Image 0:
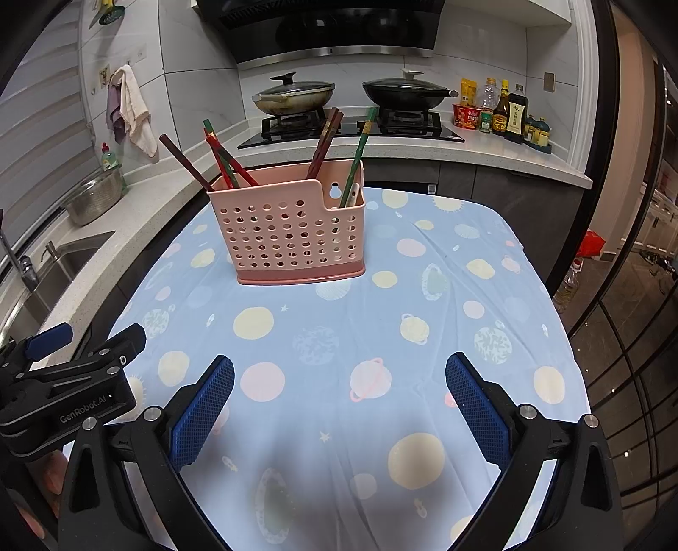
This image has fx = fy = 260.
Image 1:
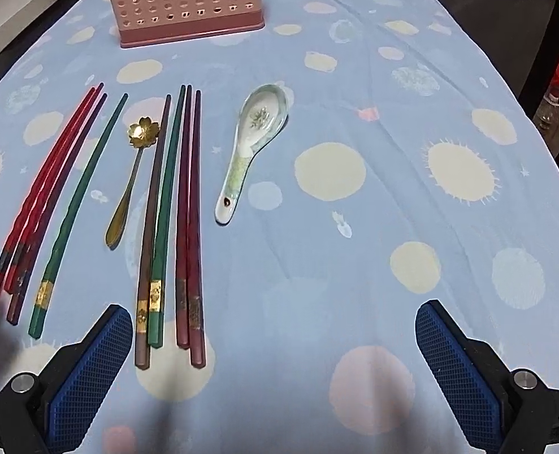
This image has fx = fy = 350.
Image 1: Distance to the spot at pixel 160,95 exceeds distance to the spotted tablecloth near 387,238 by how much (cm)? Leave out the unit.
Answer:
8.6
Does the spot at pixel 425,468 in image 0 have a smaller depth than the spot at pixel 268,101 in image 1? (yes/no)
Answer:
yes
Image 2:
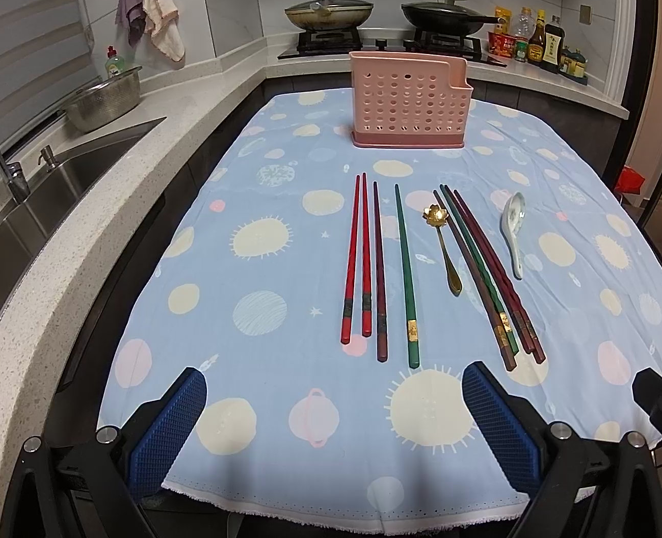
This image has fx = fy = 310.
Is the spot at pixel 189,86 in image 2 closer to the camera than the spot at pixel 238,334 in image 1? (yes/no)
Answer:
no
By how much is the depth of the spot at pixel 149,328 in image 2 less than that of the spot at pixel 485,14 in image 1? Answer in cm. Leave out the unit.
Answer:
47.4
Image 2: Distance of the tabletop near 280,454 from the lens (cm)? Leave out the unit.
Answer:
18.3
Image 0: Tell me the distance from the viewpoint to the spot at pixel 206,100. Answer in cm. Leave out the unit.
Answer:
73.5
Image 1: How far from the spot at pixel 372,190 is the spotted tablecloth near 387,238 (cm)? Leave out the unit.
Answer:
3.9
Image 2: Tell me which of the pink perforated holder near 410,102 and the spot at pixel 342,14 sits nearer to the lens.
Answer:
pink perforated holder near 410,102
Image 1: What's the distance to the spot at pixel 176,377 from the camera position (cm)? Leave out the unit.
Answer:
17.0
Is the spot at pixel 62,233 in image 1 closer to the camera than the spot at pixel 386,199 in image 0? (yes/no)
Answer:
yes
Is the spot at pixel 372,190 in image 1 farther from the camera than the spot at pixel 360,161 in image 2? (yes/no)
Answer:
no
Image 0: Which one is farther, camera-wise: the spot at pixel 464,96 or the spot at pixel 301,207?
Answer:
spot at pixel 464,96
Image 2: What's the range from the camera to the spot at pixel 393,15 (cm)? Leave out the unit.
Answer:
103.1
